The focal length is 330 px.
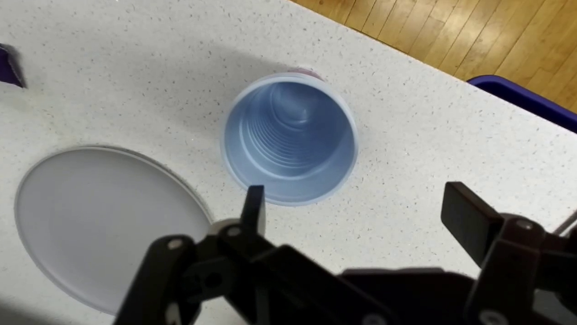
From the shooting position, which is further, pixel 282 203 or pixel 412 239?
pixel 412 239

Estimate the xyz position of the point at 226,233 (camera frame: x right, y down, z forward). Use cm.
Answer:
(-2.1, 2.4, 11.5)

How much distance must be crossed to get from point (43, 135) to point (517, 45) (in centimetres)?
117.5

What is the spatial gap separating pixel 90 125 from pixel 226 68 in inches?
6.95

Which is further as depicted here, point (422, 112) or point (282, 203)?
point (422, 112)

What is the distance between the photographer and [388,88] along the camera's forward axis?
1.077 ft

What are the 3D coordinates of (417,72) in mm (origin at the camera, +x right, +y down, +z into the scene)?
(123, -85, 319)

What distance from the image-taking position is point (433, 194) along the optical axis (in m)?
0.369

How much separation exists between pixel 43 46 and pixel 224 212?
0.855ft

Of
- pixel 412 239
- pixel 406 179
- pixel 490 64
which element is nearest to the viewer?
pixel 406 179

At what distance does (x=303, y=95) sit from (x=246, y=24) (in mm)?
86

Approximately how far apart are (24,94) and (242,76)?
9.87 inches

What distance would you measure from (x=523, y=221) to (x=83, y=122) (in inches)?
16.45

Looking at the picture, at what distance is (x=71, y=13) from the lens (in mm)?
334

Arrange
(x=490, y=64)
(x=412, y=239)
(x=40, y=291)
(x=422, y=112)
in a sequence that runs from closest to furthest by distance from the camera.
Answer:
(x=422, y=112) → (x=412, y=239) → (x=40, y=291) → (x=490, y=64)

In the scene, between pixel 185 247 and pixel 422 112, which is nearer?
pixel 185 247

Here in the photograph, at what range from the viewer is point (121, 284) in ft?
1.537

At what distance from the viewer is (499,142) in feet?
1.109

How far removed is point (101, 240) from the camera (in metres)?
0.443

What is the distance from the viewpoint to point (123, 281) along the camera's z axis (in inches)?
18.37

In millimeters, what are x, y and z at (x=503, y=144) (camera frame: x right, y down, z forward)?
(218, -18, 339)

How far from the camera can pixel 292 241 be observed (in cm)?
41.5

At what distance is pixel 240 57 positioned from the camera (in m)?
0.333
